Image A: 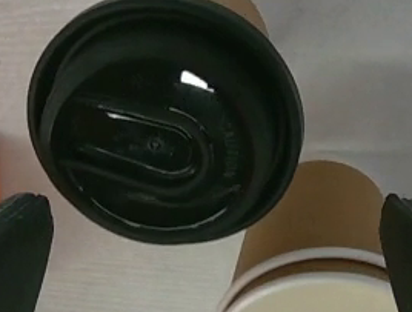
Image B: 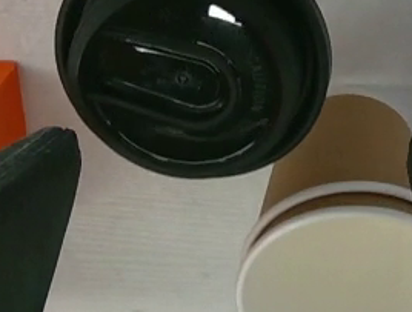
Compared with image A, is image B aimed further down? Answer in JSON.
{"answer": "yes"}

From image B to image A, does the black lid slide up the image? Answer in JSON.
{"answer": "no"}

